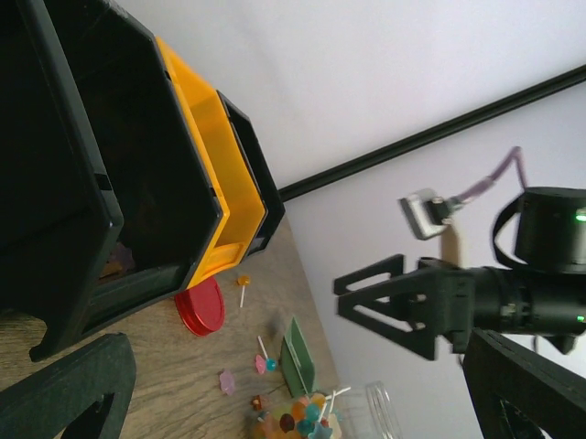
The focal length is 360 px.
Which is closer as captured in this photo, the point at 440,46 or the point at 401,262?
the point at 401,262

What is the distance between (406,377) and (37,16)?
850mm

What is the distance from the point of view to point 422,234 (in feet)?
1.008

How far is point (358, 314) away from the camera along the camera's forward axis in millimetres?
278

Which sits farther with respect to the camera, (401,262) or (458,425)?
(458,425)

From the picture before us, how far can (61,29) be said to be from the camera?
0.690ft

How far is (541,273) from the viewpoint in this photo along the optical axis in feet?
0.971

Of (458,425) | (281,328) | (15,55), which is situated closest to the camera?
(15,55)

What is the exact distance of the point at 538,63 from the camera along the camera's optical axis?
0.782 meters

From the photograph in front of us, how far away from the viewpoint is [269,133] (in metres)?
0.714

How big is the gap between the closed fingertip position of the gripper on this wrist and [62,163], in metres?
0.115

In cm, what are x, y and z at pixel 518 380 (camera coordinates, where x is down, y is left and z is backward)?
(3.2, -4.5, -7.2)

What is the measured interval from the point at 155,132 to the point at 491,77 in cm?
77.7

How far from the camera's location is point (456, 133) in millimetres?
906

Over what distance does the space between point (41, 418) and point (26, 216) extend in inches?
4.25

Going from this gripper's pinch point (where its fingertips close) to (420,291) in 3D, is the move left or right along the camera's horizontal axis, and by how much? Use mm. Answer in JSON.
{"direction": "right", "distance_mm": 91}

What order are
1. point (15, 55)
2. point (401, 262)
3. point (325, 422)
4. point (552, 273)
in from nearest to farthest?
1. point (15, 55)
2. point (552, 273)
3. point (325, 422)
4. point (401, 262)

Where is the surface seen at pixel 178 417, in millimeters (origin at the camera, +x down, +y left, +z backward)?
(136, 83, -249)

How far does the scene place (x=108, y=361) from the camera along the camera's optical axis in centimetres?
8.3

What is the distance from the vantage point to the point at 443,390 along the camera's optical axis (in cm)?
76.6

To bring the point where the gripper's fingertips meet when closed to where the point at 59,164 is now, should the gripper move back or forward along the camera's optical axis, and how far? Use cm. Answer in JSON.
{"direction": "forward", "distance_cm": 4.2}

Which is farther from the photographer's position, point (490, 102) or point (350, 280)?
point (490, 102)

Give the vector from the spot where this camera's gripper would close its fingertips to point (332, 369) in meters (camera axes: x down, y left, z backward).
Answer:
(0.277, -0.076, -0.667)

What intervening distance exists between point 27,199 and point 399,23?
0.569 metres

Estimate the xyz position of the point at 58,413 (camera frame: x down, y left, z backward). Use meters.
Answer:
(0.036, 0.045, -0.067)

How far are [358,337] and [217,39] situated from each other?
0.674 metres

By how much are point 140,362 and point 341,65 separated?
53.9cm
